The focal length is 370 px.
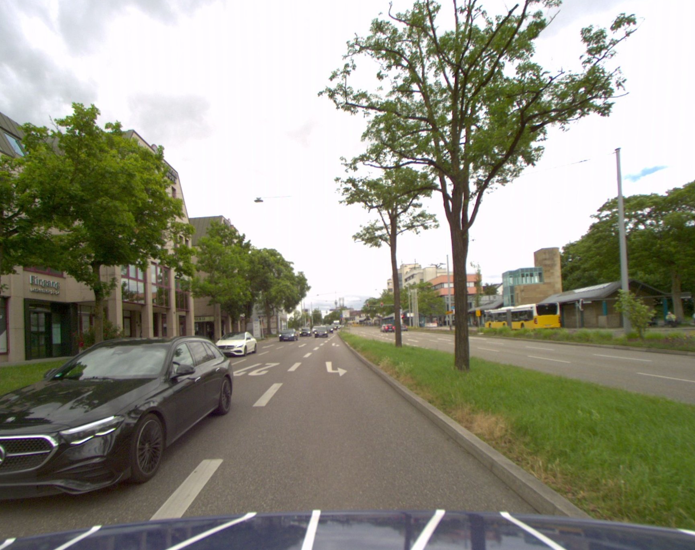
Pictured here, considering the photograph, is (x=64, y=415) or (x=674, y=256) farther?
(x=674, y=256)

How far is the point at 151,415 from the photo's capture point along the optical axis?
380 centimetres

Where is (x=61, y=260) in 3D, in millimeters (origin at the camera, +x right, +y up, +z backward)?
(-9969, 501, -12044)

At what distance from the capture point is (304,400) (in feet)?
26.4

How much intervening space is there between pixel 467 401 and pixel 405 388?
2.34m

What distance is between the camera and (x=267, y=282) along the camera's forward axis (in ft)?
132

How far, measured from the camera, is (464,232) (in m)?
10.2

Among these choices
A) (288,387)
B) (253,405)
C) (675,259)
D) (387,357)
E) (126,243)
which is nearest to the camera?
(253,405)

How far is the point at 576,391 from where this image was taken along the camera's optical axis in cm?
768

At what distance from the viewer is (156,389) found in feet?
13.8

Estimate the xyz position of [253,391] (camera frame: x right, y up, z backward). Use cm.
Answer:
(-257, -311, -931)

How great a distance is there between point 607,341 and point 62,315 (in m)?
32.6

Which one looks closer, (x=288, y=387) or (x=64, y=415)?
(x=64, y=415)

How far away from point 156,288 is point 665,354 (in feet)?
99.3

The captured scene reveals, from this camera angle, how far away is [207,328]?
4353 cm

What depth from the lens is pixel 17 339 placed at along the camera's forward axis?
17.5 metres

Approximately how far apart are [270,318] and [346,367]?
49.5 metres

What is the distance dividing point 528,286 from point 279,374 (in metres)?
53.8

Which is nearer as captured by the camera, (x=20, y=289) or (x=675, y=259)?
(x=20, y=289)

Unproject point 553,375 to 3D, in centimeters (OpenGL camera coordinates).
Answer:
(616, -309, -1136)

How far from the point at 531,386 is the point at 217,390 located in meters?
6.42

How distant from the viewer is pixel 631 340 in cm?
2124

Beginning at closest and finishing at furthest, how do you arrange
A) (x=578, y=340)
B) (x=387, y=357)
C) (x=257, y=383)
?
(x=257, y=383) → (x=387, y=357) → (x=578, y=340)
